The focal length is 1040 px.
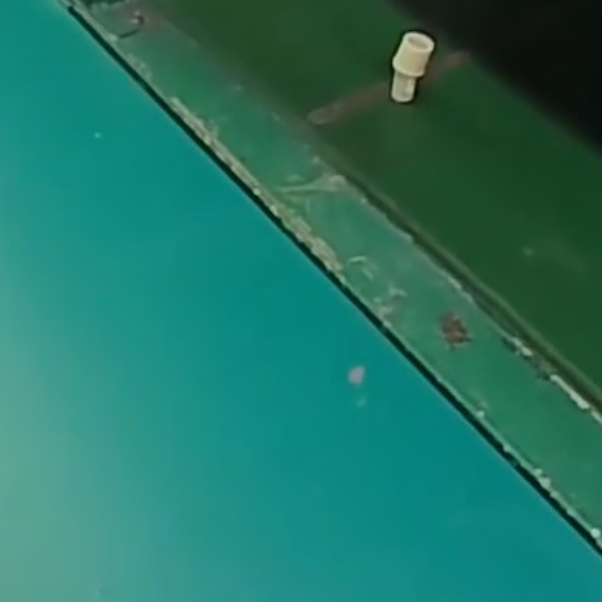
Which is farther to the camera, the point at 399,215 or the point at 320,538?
the point at 399,215

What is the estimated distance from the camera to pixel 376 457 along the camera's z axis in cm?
48.2

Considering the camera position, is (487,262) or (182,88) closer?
(487,262)

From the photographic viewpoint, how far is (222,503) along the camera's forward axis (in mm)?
469

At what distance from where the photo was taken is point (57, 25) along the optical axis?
0.680 metres

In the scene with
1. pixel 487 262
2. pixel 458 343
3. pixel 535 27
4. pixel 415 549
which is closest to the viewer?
pixel 415 549

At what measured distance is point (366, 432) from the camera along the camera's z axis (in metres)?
0.490

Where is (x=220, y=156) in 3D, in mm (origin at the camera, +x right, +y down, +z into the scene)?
(-46, -83, 597)

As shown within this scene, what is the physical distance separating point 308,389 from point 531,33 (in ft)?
1.846

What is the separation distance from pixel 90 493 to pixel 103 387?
57mm

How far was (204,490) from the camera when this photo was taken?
473mm

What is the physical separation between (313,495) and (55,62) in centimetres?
34.6

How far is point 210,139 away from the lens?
1.990 ft

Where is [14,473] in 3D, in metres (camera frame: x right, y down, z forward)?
(-0.130, 0.079, 0.471)

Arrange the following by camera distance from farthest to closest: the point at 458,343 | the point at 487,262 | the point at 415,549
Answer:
the point at 487,262
the point at 458,343
the point at 415,549

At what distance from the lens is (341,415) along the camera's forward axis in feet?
1.628

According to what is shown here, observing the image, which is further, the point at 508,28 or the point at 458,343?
the point at 508,28

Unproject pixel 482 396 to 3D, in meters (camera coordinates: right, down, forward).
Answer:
(0.084, 0.044, 0.496)

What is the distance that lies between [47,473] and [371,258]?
198mm

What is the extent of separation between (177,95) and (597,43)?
445mm

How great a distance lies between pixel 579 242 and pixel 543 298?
1.88 inches

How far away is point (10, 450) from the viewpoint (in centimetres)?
47.9

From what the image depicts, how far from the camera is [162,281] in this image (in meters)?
0.546
